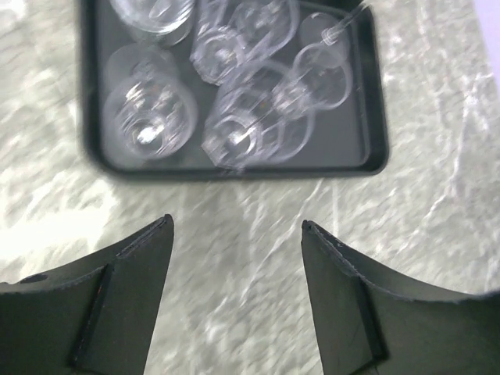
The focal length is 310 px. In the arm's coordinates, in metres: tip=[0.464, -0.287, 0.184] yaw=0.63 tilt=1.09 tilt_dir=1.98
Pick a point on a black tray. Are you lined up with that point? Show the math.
Black tray: pixel (348, 144)
Going straight down, the gripper lands at: (179, 231)
Gap right in the picture ≈ 0.203 m
Gap up in the picture ≈ 0.112 m
Picture right, in the arm's axes = (cos(yaw), sin(yaw)) = (cos(0.63), sin(0.63)) = (0.808, 0.589)
Picture up, in the arm's axes = (-sin(yaw), cos(yaw)) = (-0.589, 0.808)
Move = gap right · picture right + gap up · picture up = 0.203 · (0.808, 0.589) + 0.112 · (-0.589, 0.808) = (0.098, 0.210) m
Target = tip + move = (0.464, -0.287) + (0.098, 0.210) = (0.562, -0.077) m
Distance to move = √(0.098² + 0.210²) = 0.232 m
Lined up (within 0.02 m)? 0.232 ≥ 0.02, so no
